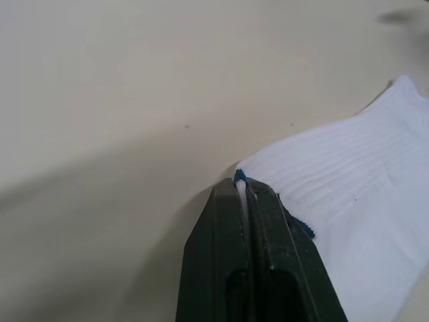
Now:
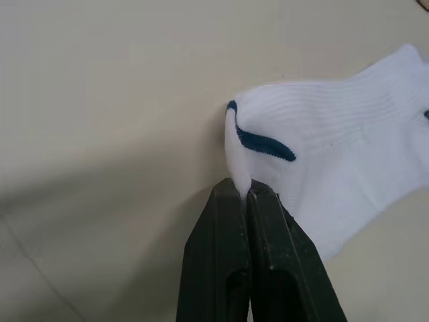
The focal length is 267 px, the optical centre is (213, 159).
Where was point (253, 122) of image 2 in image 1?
hidden
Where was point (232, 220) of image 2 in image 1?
on the gripper
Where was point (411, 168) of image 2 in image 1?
out of view
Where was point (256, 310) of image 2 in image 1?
on the gripper
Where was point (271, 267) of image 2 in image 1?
on the gripper
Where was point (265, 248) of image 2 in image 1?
on the gripper
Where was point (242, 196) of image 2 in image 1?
on the gripper
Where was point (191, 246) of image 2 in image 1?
on the gripper
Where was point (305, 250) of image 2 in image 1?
on the gripper
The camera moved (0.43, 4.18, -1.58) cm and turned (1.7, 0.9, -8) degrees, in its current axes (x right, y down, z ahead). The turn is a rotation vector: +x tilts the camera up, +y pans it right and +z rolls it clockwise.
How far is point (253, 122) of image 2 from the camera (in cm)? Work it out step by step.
In image 1: hidden, so can't triangulate
Estimated depth ≈ 10.6 cm
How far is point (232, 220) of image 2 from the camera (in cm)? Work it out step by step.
In image 1: it moves with the camera, so can't triangulate
Estimated depth ≈ 6.6 cm
